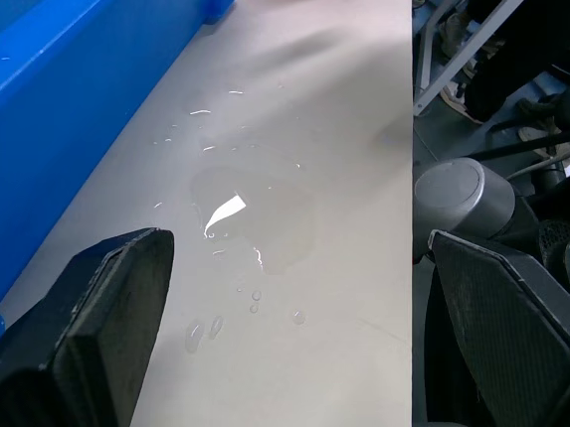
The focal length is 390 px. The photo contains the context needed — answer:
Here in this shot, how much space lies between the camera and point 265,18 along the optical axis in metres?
0.280

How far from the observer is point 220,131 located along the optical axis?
0.699ft

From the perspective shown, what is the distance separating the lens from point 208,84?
0.229 meters

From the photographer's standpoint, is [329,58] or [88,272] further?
[329,58]

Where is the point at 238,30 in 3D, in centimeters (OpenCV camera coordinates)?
(-3.1, -12.3, 26.3)

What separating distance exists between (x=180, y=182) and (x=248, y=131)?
0.172 feet

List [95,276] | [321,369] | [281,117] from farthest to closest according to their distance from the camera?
[281,117] → [321,369] → [95,276]

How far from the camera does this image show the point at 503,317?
0.220 feet

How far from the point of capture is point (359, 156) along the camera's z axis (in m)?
0.235

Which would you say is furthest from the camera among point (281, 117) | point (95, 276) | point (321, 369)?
point (281, 117)

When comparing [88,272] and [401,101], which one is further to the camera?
[401,101]

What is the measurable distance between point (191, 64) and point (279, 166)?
3.34 inches

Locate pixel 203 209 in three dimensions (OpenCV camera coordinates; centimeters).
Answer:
(-3.8, -0.2, 18.4)

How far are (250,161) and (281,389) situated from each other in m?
0.114

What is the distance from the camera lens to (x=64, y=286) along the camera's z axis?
62 mm

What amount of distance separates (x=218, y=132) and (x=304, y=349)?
12.1cm

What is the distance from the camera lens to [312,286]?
179 millimetres

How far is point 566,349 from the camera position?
0.055m

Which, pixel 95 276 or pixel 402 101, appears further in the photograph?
pixel 402 101

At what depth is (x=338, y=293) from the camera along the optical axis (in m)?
0.182

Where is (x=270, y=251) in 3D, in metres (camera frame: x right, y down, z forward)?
(-0.007, 0.018, 0.182)

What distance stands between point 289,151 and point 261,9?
13.2 cm
